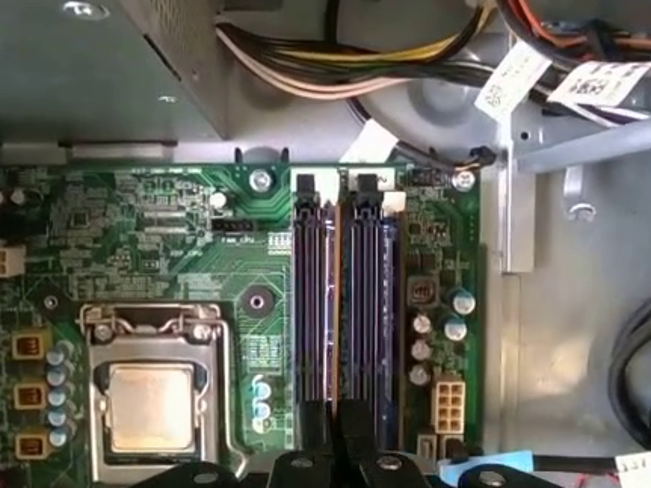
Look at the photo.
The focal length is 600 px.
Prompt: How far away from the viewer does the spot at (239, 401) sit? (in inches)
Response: 8.5 in

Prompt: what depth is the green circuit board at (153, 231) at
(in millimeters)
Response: 211 mm

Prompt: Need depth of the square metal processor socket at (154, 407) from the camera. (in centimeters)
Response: 20.9 cm

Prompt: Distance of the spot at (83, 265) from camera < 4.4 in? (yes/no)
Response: no

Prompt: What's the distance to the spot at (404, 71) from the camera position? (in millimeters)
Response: 214 mm

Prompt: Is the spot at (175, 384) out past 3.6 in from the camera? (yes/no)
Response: yes

